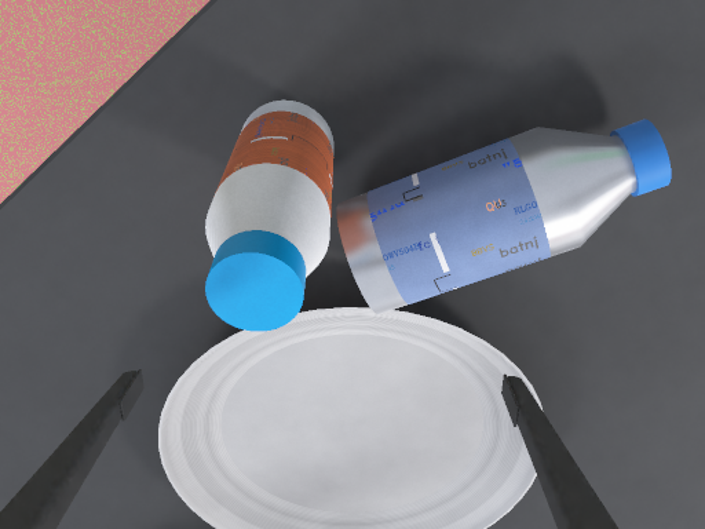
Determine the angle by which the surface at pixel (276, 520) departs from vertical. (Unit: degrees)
62
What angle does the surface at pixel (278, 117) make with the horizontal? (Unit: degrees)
90
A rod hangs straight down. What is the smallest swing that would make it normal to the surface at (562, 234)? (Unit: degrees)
13
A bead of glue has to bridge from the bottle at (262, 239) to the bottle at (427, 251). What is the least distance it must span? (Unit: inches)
0.3
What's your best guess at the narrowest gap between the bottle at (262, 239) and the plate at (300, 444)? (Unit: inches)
2.2
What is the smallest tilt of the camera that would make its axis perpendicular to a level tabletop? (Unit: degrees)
33
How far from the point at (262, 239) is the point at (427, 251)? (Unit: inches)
3.5
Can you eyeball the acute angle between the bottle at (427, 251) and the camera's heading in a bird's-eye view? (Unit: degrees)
68
